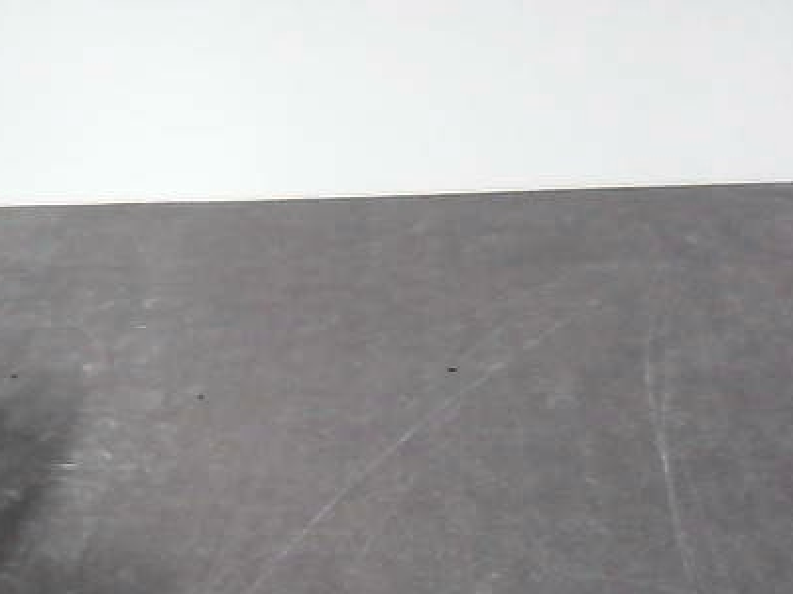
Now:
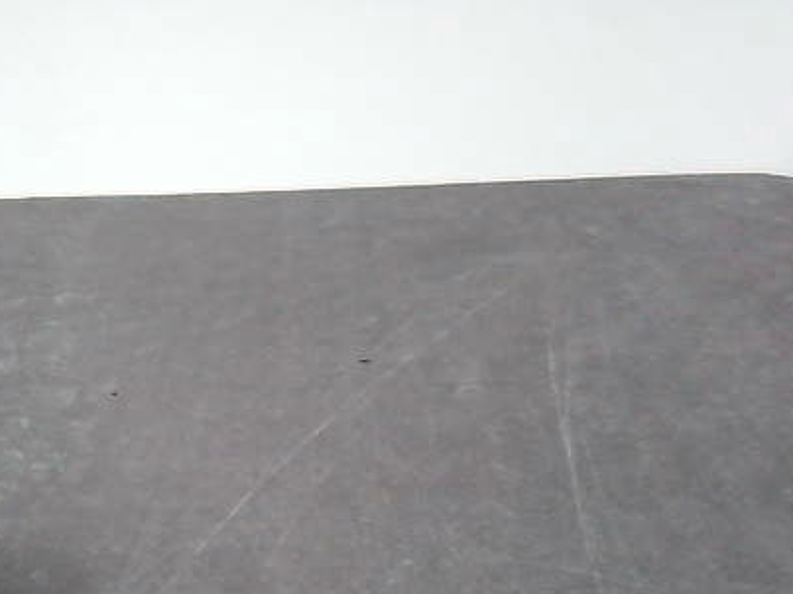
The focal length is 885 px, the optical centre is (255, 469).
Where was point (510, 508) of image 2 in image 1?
[603, 524]
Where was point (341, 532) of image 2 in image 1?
[427, 542]
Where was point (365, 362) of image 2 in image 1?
[452, 371]
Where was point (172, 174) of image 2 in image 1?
[259, 179]
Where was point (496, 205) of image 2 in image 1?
[590, 212]
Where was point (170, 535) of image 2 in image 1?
[254, 540]
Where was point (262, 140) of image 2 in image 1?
[350, 146]
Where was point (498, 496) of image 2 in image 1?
[591, 511]
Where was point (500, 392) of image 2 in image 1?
[593, 404]
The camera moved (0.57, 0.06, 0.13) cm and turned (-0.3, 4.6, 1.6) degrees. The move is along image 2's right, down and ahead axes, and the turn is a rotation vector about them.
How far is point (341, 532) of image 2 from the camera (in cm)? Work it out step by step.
Match in image 1: (427, 542)
Lens distortion: small
Corrected for the turn = (427, 542) rotated by (0.3, -4.6, -1.6) degrees = (356, 533)
Disparity in x = 356 - 341 = 15 px
Pixels from centre = 356 - 255 = 101 px
Depth = (focal length × move right - pixels from centre × move ahead) / disparity = (885 × 0.57 - 101 × 0.13) / 15 = (504.45 - 13.13) / 15 = 491.32 / 15 = 32.8 cm
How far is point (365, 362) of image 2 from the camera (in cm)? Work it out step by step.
Match in image 1: (452, 371)
Lens distortion: small
Corrected for the turn = (452, 371) rotated by (0.3, -4.6, -1.6) degrees = (376, 363)
Disparity in x = 376 - 365 = 11 px
Pixels from centre = 376 - 255 = 121 px
Depth = (focal length × move right - pixels from centre × move ahead) / disparity = (885 × 0.57 - 121 × 0.13) / 11 = (504.45 - 15.73) / 11 = 488.72 / 11 = 44.4 cm
